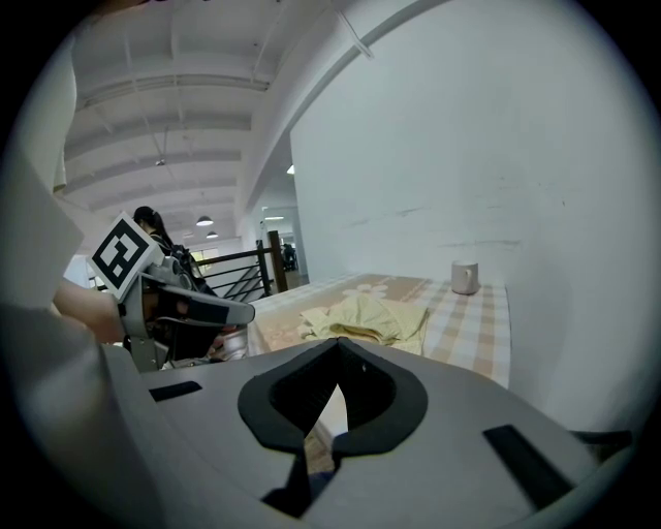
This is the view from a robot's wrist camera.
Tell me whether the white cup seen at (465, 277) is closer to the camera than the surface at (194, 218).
Yep.
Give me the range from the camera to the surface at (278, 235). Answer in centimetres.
It's roughly 238.0 centimetres from the lens.
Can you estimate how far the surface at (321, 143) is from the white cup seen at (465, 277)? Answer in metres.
About 1.146 metres apart.
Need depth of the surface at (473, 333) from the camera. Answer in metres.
0.225 metres from the camera.
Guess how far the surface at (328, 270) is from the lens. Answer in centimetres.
Looks like 114.0 centimetres.
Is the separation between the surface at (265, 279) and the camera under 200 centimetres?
Nope.
